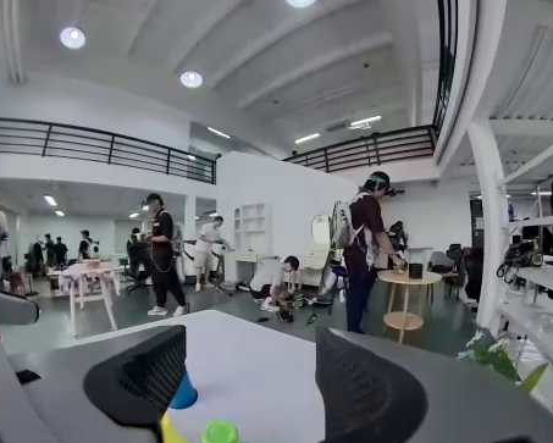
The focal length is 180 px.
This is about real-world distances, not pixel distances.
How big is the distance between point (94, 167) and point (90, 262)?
9.073ft

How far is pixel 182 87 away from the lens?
188.42 inches

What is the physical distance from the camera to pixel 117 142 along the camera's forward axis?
11.203 ft

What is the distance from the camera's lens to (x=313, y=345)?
0.512 metres

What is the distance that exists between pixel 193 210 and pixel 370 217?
15.332 ft

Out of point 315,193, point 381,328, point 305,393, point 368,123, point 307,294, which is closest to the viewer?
point 305,393

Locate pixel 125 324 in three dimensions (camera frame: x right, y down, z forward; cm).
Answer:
(-204.6, 139.8, 181.1)

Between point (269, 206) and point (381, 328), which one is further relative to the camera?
point (269, 206)

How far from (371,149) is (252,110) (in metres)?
4.707

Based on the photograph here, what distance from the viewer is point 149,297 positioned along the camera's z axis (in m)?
3.004

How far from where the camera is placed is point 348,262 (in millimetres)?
1705

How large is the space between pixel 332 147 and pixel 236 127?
3.636m

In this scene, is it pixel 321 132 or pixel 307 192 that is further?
pixel 321 132

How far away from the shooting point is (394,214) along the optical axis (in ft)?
17.266

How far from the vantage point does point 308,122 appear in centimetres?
780.7

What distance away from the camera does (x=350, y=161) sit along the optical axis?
529.8 cm

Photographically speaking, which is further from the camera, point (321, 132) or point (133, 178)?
point (321, 132)

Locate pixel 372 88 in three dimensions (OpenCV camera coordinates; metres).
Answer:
(3.577, -4.801, 5.724)

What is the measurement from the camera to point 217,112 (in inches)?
234.08

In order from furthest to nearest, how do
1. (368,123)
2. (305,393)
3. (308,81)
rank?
(368,123)
(308,81)
(305,393)

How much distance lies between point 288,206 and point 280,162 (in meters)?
1.124

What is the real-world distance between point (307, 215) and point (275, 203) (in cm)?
83.9

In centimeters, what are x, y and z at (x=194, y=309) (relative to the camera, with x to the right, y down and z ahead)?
(-131.5, 143.8, 263.9)
